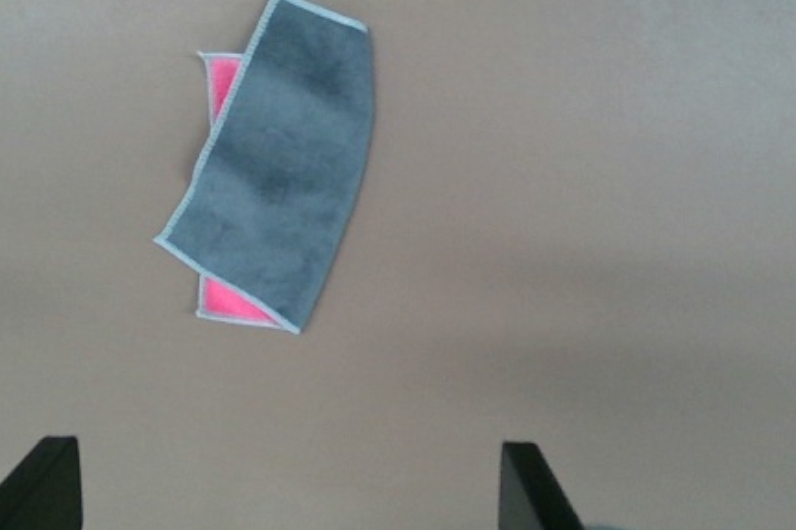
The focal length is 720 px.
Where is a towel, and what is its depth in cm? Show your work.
Location: (276, 167)
Opposite edges: (229, 287), (354, 21)
Apparent size = √((354 − 229)² + (287 − 21)²) = 294 px
Real size ≈ 23.4 cm
Distance = focal length × real size ÷ apparent size = 720 × 23.4 ÷ 294 = 57.3 cm
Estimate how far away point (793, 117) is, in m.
0.568
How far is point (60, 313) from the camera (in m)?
0.587
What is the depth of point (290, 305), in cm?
58.6
